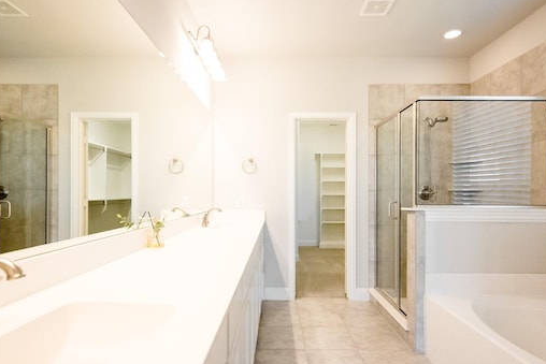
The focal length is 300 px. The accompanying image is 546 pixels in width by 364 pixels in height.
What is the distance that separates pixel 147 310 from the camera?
81cm

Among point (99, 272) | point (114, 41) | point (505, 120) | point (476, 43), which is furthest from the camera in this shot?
point (476, 43)

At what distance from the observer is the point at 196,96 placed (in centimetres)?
251

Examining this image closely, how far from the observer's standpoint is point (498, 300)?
196 cm

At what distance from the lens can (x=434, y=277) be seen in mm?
2154

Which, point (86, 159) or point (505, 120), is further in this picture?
point (505, 120)

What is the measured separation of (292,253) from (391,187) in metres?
1.24

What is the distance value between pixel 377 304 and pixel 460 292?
925 mm

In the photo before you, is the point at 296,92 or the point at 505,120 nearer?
the point at 505,120

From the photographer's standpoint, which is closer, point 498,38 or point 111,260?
point 111,260

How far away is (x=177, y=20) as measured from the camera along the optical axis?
2.15 meters

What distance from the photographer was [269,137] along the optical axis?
10.7 feet

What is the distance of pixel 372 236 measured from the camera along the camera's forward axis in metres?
3.17

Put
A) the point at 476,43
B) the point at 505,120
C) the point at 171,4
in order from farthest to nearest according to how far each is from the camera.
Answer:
the point at 476,43
the point at 505,120
the point at 171,4

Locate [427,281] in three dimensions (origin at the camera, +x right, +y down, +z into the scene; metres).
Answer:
(1.16, 0.75, 2.15)

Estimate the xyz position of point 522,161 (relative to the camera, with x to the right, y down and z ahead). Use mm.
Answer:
(2053, -165, 2360)

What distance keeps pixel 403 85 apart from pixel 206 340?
3.35 m

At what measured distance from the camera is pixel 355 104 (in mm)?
3237

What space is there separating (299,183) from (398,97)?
324 centimetres

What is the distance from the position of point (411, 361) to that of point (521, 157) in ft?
6.08

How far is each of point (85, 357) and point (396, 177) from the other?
262 centimetres

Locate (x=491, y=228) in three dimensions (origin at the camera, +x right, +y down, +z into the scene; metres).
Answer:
(1.66, 0.35, 2.17)

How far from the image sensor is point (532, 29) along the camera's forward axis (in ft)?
8.00
